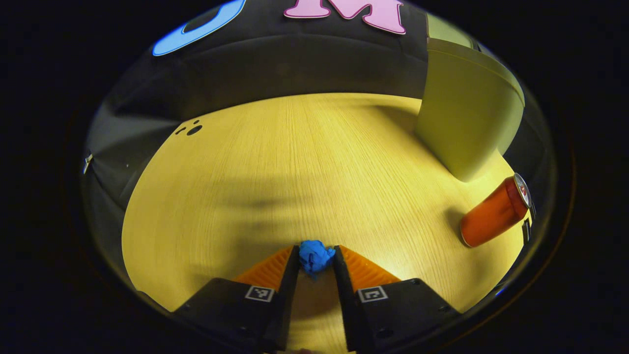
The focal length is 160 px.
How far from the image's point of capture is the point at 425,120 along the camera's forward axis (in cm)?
23.2

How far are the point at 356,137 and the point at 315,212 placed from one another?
170 millimetres

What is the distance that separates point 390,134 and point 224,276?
0.361 m

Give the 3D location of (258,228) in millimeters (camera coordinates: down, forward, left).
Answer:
(61, 156, 61)

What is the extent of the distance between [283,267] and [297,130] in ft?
0.850

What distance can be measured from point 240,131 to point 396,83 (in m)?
0.525

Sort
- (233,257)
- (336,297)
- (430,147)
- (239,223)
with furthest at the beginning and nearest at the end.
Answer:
(430,147) → (239,223) → (233,257) → (336,297)

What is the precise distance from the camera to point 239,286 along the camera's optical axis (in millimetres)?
61

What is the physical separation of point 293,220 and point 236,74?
0.450 m

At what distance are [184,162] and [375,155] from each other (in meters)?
0.367

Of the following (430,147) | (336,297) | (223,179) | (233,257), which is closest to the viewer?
(336,297)

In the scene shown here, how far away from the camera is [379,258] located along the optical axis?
0.129 m

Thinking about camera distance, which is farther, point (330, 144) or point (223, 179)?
point (330, 144)

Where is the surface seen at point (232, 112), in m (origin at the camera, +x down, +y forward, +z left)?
(-0.223, 0.378, 0.243)

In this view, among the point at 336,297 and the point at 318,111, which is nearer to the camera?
the point at 336,297

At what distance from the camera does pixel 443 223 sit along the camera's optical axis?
0.144 m

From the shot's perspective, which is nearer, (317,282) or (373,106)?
(317,282)

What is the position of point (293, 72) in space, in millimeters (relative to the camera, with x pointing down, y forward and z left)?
(-342, 341, 61)

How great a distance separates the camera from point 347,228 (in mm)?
154

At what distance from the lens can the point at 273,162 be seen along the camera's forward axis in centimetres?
22.5

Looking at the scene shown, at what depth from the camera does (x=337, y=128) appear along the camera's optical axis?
283mm

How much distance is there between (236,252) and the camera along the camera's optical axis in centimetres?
13.5

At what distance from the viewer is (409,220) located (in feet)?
0.506
